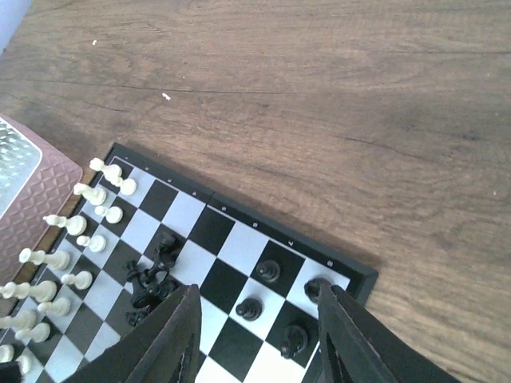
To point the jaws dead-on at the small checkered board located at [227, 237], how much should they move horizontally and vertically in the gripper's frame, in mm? left by 24 mm; down by 67 mm
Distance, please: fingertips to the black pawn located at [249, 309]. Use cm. 12.5 cm
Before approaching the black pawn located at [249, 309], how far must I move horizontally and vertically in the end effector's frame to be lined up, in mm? left by 6 mm; down by 91 mm
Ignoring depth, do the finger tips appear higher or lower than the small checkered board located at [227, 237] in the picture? lower
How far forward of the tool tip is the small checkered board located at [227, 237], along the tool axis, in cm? 13.7 cm
